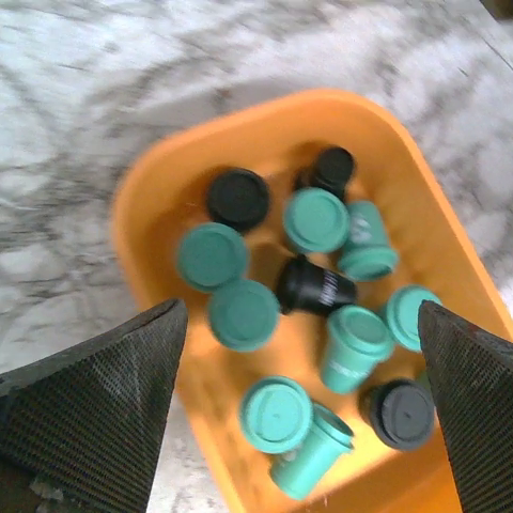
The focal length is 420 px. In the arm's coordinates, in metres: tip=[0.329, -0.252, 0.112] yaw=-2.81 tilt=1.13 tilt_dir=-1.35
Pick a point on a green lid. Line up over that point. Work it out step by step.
Green lid: pixel (212, 253)
Spot straight below the gripper: (262, 323)
Offset right in the image ≈ -0.027 m
Offset up in the image ≈ 0.035 m
Image right, in the arm's axes = (cos(yaw), sin(yaw)) = (cos(-2.81), sin(-2.81)) = (-0.946, -0.326)
Image up, in the arm's axes = (-sin(yaw), cos(yaw)) = (0.326, -0.946)
Move = offset right × image right + offset up × image up = -0.027 × (-0.946, -0.326) + 0.035 × (0.326, -0.946) = (0.037, -0.024) m
Target = tip + move = (0.329, -0.252) + (0.037, -0.024) = (0.366, -0.276) m
Distance to move = √(0.037² + (-0.024)²) = 0.044 m
Lined up before moving (within 0.02 m)? 0.044 ≥ 0.02, so no
